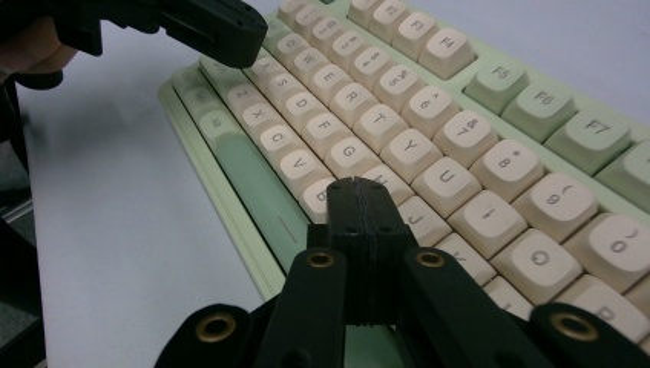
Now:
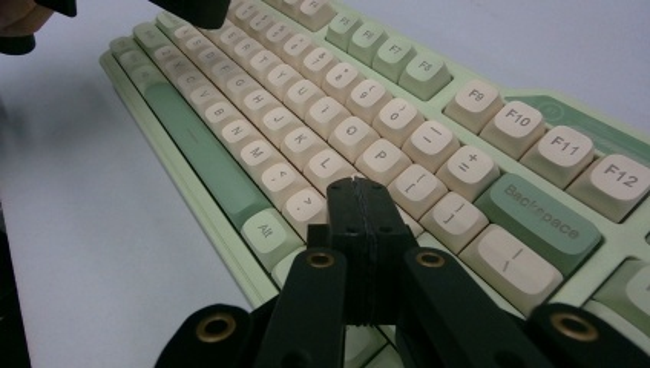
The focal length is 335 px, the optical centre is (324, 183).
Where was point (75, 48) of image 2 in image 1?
[129, 69]
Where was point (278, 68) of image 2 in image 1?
[403, 135]
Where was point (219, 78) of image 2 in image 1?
[319, 141]
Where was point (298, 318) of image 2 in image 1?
on the gripper
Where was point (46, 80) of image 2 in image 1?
[96, 108]
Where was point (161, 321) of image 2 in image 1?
out of view
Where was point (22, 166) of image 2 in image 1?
[65, 221]
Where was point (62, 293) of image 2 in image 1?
out of view
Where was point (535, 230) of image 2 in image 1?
out of view
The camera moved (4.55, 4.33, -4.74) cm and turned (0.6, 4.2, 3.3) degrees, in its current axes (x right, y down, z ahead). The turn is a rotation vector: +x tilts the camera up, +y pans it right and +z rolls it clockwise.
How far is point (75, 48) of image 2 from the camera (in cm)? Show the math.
Match in image 1: (129, 69)
Lens distortion: small
Corrected for the turn = (129, 69) rotated by (-0.6, -4.2, -3.3) degrees = (89, 80)
Disparity in y = 80 - 48 = 32 px
Pixels from centre = 80 - 183 = -103 px
Depth = (focal length × move down - pixels from centre × move ahead) / disparity = (335 × 4.33 - (-103) × (-4.74)) / 32 = (1450.55 - 488.22) / 32 = 962.33 / 32 = 30.1 cm
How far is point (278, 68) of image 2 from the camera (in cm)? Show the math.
Match in image 1: (403, 135)
Lens distortion: small
Corrected for the turn = (403, 135) rotated by (-0.6, -4.2, -3.3) degrees = (375, 136)
Disparity in x = 375 - 278 = 97 px
Pixels from centre = 375 - 324 = 51 px
Depth = (focal length × move right - pixels from centre × move ahead) / disparity = (335 × 4.55 - 51 × (-4.74)) / 97 = (1524.25 - (-241.74)) / 97 = 1765.99 / 97 = 18.2 cm
